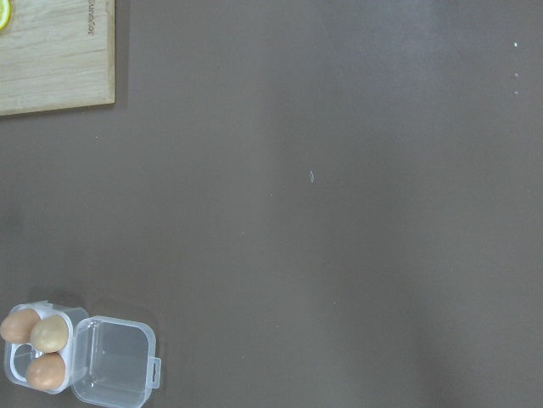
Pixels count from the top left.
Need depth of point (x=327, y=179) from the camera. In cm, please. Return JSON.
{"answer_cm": 42.9}
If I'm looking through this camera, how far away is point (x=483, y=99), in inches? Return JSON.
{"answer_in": 15.2}
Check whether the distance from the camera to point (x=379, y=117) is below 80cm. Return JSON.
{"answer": true}
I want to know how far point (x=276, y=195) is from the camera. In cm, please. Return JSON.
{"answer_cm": 44.5}
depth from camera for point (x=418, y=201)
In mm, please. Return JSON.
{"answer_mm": 402}
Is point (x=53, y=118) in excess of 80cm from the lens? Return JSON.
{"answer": false}
